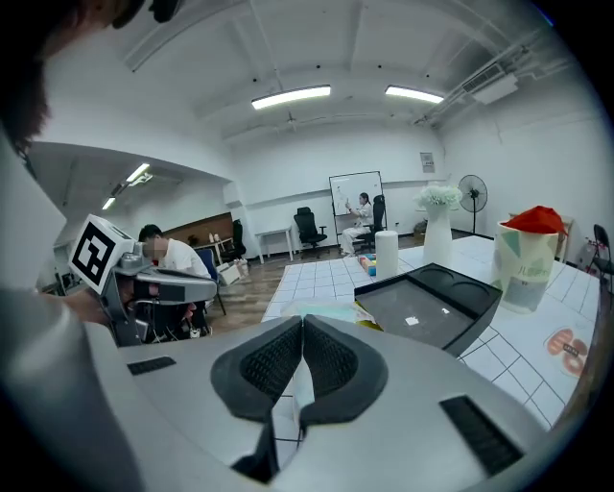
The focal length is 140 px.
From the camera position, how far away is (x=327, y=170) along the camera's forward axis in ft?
10.395

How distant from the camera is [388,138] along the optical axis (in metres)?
2.862

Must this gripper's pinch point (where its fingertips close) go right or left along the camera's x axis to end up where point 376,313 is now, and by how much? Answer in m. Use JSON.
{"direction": "right", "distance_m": 0.139}

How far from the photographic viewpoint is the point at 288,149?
311.6cm

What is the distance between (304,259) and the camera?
10.526ft

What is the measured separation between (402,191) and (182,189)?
6.037 m

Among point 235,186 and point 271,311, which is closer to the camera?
point 271,311

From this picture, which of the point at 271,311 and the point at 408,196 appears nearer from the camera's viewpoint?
the point at 271,311

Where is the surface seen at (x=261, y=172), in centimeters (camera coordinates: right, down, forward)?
(-105.7, -175.4, 327.4)

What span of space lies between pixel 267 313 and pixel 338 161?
3563mm

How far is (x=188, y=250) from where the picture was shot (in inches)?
48.38

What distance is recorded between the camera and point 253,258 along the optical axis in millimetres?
3663

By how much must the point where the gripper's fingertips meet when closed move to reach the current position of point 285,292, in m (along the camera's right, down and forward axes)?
(-0.061, 0.117, 0.389)

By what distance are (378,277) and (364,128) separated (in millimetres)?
4033

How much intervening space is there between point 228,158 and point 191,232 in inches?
92.31

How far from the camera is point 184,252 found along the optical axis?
1.174 m

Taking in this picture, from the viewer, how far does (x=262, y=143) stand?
3117mm

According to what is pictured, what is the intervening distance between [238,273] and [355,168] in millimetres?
3456

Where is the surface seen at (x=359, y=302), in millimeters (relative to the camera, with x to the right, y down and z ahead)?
(115, 122, 283)

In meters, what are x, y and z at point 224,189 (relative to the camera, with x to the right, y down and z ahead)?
(-2.004, -1.370, 3.274)

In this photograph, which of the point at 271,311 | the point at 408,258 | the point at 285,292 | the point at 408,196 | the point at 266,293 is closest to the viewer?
the point at 271,311

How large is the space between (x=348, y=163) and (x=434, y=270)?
137.48 inches

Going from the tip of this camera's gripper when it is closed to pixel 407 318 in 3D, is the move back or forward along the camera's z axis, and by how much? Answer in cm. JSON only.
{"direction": "forward", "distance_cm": 9.7}

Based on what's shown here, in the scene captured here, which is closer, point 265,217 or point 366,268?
point 366,268

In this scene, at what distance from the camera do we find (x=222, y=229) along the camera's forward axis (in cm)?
354.9

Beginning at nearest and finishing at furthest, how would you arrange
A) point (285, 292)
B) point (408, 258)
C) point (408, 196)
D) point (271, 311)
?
point (271, 311)
point (285, 292)
point (408, 258)
point (408, 196)

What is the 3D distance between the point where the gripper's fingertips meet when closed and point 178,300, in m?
0.148
